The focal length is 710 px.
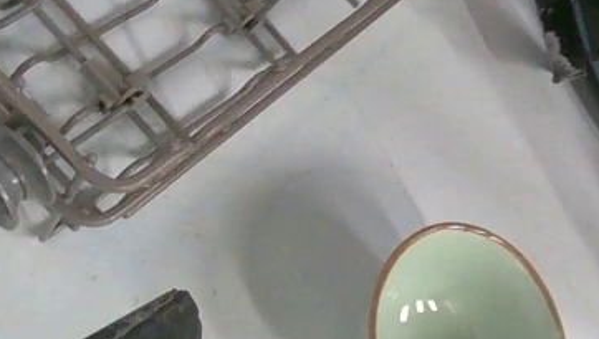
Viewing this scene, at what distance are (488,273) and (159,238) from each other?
16.1 cm

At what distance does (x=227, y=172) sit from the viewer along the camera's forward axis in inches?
14.23

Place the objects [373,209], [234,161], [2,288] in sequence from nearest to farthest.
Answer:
[2,288] → [234,161] → [373,209]

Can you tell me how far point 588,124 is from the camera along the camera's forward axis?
1.728 ft

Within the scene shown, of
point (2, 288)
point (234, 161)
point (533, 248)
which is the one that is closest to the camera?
point (2, 288)

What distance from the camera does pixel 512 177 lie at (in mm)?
463

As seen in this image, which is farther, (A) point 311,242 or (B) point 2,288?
(A) point 311,242

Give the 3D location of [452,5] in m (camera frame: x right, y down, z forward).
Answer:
(0.108, -0.114, 0.496)

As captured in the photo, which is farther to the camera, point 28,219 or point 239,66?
point 239,66

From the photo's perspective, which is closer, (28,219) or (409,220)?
(28,219)

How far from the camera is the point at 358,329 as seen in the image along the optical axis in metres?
0.36

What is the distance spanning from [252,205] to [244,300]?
0.159ft

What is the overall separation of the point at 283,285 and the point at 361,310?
0.05 meters

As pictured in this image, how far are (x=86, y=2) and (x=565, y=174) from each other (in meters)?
0.33

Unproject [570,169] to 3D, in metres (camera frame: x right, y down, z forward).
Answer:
(0.197, -0.001, 0.496)

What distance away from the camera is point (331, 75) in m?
0.42

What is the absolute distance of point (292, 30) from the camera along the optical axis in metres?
0.42

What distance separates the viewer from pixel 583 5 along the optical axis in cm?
42.4

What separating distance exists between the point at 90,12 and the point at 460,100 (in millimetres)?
231

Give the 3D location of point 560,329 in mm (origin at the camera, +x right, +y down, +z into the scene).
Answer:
(133, 82, 345)

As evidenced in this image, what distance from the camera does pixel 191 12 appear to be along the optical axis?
38.5 cm

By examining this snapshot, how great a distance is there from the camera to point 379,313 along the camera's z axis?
0.33 meters

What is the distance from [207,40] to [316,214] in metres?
0.10
